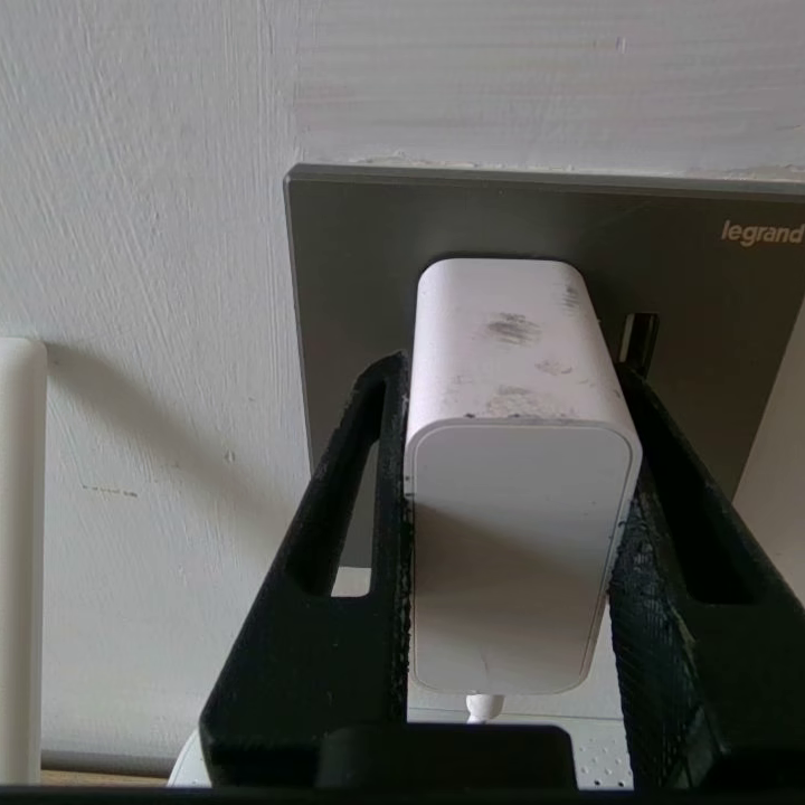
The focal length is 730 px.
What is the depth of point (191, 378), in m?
0.153
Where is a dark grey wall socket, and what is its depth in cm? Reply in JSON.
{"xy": [706, 291], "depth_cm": 12.3}
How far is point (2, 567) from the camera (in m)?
0.146
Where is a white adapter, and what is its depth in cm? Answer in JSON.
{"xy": [519, 470], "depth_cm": 9.3}
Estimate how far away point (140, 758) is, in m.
0.244
